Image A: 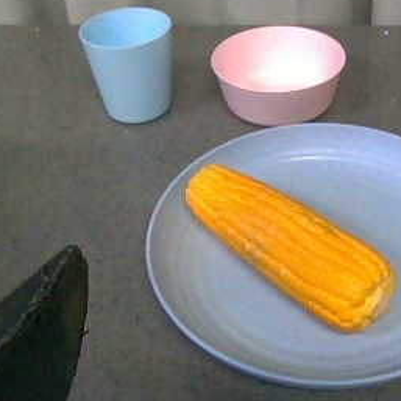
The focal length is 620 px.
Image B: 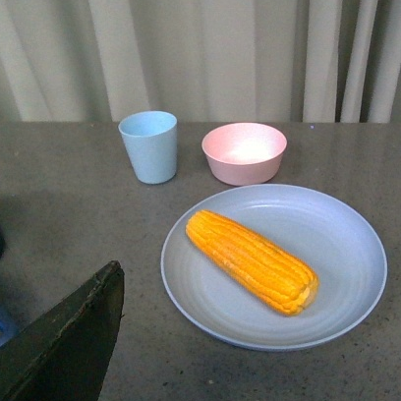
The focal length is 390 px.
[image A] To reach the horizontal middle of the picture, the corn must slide left.
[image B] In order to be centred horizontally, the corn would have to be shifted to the left.
